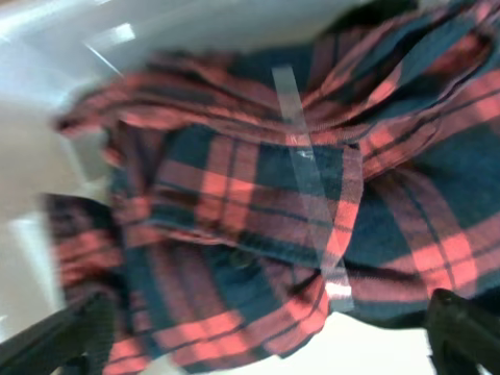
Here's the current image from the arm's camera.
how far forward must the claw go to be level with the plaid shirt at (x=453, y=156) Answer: 0.107 m
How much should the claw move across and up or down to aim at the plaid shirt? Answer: right 0.108 m, up 0.005 m
